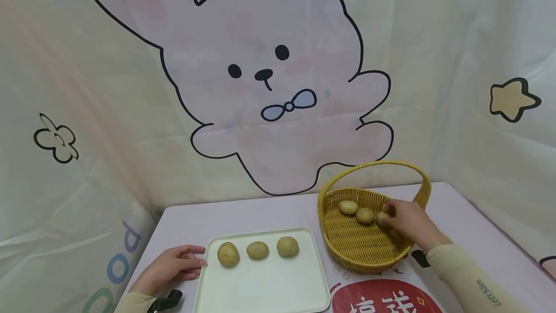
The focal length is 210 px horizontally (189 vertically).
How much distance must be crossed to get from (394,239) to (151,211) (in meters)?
0.799

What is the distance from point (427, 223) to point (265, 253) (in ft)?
1.274

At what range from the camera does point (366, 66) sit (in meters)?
0.543

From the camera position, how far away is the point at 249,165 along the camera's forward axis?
67.2cm

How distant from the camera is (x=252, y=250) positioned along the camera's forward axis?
20.86 inches

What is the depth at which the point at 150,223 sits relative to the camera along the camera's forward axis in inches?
27.46

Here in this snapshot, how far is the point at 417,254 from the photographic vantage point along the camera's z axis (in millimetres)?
478

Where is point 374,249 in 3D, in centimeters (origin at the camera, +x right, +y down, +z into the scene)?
(25.4, 27.0, 53.9)

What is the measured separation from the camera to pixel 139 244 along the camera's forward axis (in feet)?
2.032

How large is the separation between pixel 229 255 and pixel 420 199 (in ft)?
1.612

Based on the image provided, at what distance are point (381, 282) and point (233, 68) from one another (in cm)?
67.3

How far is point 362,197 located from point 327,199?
108 mm

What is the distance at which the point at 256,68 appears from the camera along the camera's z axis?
523 millimetres

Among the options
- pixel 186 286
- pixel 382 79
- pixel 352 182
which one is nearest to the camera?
pixel 186 286

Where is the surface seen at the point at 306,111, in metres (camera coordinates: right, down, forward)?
(0.080, -0.139, 0.585)

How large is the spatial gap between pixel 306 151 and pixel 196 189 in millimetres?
400

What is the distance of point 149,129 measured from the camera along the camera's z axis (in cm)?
58.3

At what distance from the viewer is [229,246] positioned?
0.535m

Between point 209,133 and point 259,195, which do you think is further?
point 259,195

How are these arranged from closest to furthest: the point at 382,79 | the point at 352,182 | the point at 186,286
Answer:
the point at 186,286
the point at 382,79
the point at 352,182

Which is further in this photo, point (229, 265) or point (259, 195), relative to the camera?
point (259, 195)

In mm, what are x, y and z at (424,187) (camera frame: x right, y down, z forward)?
(332, 77, 467)
